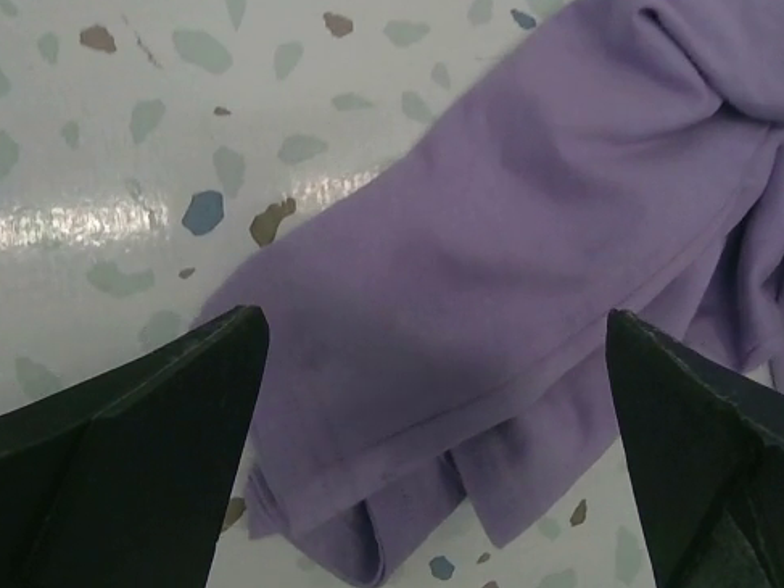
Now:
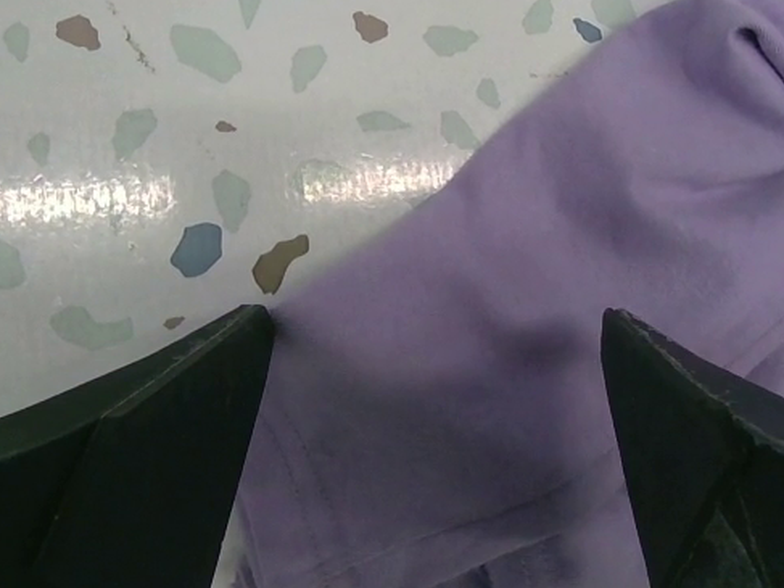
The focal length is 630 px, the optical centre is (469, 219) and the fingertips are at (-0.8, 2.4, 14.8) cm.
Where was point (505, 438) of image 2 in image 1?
[464, 347]
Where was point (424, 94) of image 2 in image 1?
[386, 78]
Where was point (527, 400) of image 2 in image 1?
[480, 317]
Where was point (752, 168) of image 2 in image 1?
[661, 125]
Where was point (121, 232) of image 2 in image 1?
[140, 200]
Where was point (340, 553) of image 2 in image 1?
[331, 448]
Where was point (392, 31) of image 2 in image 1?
[356, 27]
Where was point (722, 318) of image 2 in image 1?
[638, 246]
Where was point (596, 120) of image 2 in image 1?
[532, 92]
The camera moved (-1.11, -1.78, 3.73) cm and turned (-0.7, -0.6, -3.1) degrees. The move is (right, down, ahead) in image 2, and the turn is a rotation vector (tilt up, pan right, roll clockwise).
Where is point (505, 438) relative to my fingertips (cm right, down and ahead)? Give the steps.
Same point in image 1: (464, 347)
Lens distortion: small
With the camera's turn undone = (464, 347) rotated by (0.7, 0.6, 3.1) degrees = (464, 339)
Shift in y = 339 - 438 = -99 px
Pixels from centre = 339 - 219 = 120 px
Depth = (focal length × move down - pixels from centre × move ahead) / shift = (630 × (-1.78) - 120 × 3.73) / (-99) = (-1121.4 - 447.6) / (-99) = -1569 / (-99) = 15.8 cm
Right of the camera = (x - centre x) × depth / focal length = (505 - 469) × 15.8 / 630 = 0.9 cm
Down from the camera = (y - centre y) × depth / focal length = (438 - 219) × 15.8 / 630 = 5.5 cm
From the fingertips = (right, down, depth) - fingertips = (0.9, 5.5, 15.8) - (-0.8, 2.4, 14.8) = (1.7, 3.1, 1.0) cm
If I closed now, would that point be between the fingertips? no
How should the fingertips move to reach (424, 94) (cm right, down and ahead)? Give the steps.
Same point in image 1: (386, 78)
Lens distortion: small
With the camera's turn undone = (386, 78) rotated by (0.7, 0.6, 3.1) degrees = (400, 66)
Shift in y = 66 - 94 = -28 px
Pixels from centre = 66 - 219 = -153 px
Depth = (focal length × move down - pixels from centre × move ahead) / shift = (630 × (-1.78) - (-153) × 3.73) / (-28) = (-1121.4 - (-570.69)) / (-28) = -550.71 / (-28) = 19.7 cm
Right of the camera = (x - centre x) × depth / focal length = (424 - 469) × 19.7 / 630 = -1.4 cm
Down from the camera = (y - centre y) × depth / focal length = (94 - 219) × 19.7 / 630 = -3.9 cm
From the fingertips = (right, down, depth) - fingertips = (-1.4, -3.9, 19.7) - (-0.8, 2.4, 14.8) = (-0.6, -6.3, 4.9) cm
If I closed now, would that point be between the fingertips? no
